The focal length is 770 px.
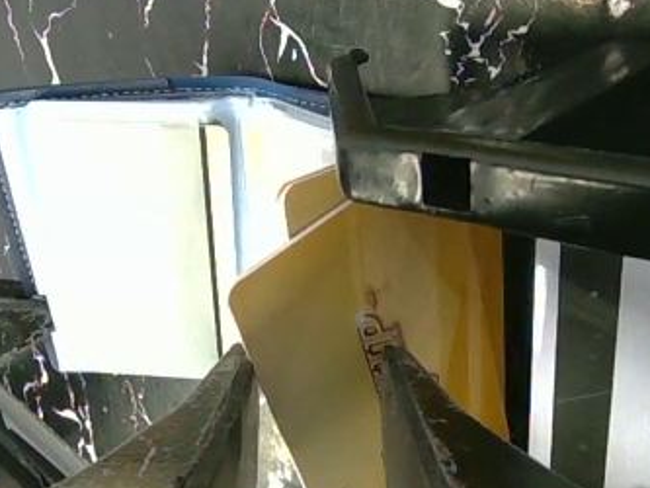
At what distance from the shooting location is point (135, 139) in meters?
0.213

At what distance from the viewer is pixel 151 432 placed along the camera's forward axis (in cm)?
10.0

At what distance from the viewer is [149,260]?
0.232m

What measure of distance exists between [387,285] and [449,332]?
0.027 metres

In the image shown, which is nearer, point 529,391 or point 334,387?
point 334,387

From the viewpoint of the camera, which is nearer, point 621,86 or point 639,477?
point 621,86

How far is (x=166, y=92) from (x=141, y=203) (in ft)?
0.111

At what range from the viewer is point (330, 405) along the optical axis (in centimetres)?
14.0

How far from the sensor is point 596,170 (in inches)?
3.63

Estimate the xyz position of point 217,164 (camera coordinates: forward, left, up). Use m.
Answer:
(0.215, 0.030, 0.022)

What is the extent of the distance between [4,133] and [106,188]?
0.031 metres

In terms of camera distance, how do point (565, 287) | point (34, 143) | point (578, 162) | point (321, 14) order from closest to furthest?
point (578, 162) → point (565, 287) → point (321, 14) → point (34, 143)

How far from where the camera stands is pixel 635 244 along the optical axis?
0.092 metres

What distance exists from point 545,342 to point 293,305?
0.239 feet

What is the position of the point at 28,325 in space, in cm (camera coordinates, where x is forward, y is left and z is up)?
(24.4, 9.5, -2.6)

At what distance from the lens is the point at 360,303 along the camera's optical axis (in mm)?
139

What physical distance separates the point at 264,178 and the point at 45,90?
0.065 meters

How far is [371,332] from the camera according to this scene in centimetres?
14.3

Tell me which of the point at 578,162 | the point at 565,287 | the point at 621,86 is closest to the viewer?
the point at 578,162

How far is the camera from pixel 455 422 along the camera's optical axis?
0.101 meters

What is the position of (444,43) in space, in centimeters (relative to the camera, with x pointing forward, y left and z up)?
(17.5, -2.7, 4.5)

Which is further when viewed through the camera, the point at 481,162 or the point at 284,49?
the point at 284,49

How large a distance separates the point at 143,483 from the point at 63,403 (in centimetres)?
32.0
